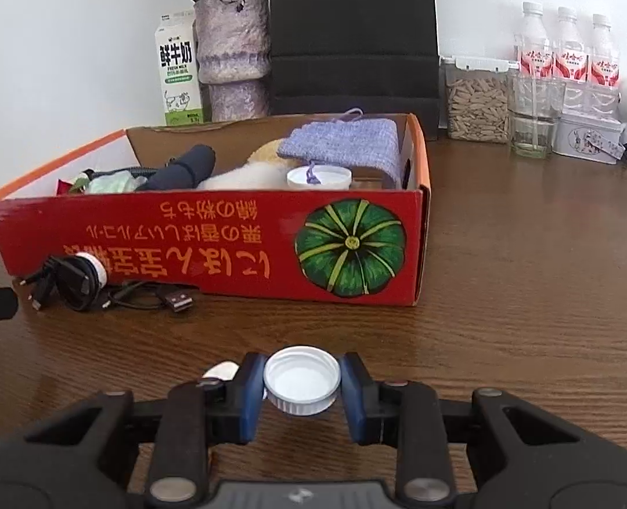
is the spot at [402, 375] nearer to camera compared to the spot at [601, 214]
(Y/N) Y
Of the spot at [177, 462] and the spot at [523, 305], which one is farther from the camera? spot at [523, 305]
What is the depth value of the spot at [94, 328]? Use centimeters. 23.9
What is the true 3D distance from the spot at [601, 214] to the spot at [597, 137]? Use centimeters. 23.0
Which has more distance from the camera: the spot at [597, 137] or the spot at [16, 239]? spot at [597, 137]
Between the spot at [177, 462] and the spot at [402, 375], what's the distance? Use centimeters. 15.2
